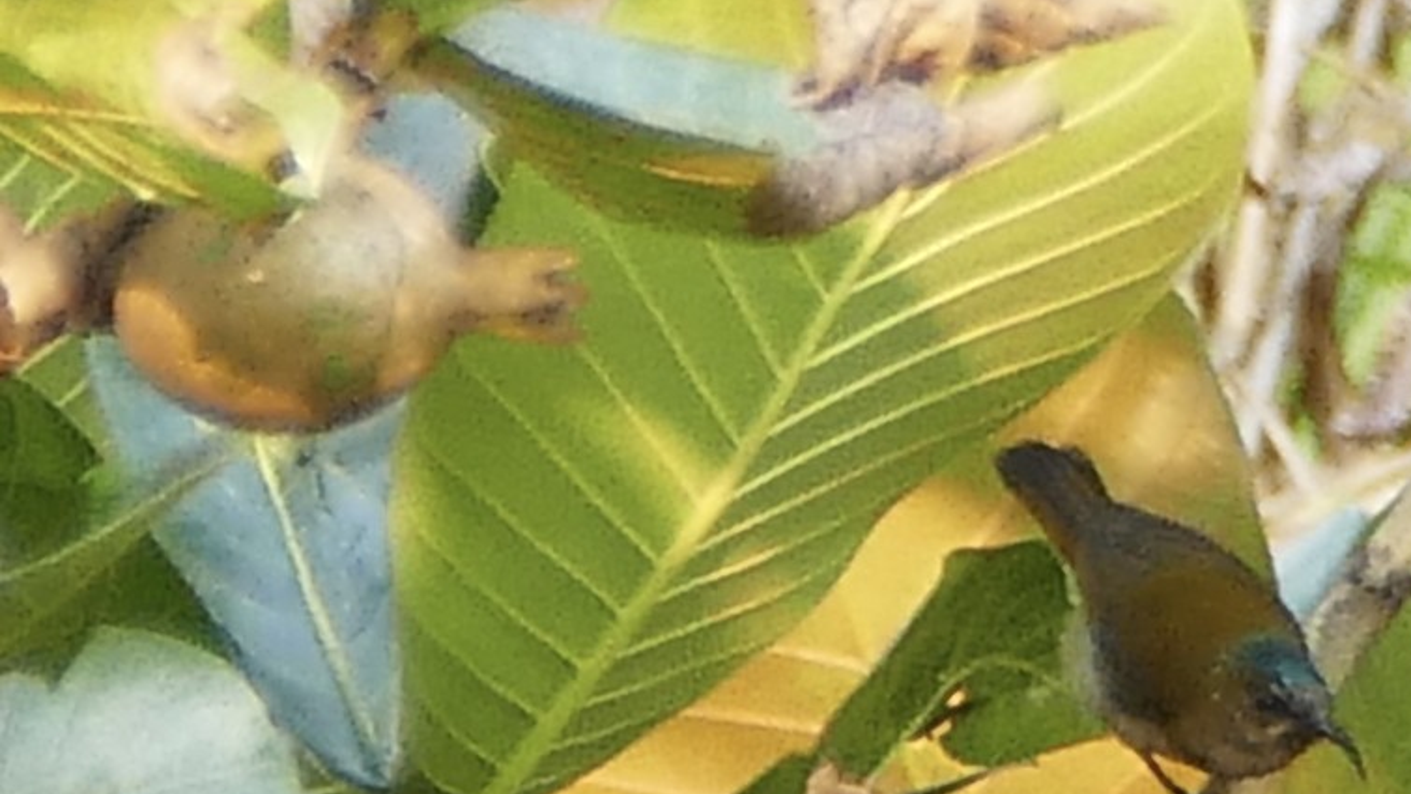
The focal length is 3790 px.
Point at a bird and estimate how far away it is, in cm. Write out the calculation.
Position in the image: (1170, 636)
Edge pixels: (1013, 447), (1282, 765)
Apparent size = sqrt((1282 - 1013)^2 + (765 - 447)^2) = 417 px
Real size ≈ 10.7 cm
Distance = focal length * real size / apparent size = 3790 * 10.7 / 417 = 97.2 cm
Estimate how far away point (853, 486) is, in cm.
76.0
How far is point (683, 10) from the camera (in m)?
0.711
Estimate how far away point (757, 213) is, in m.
0.608
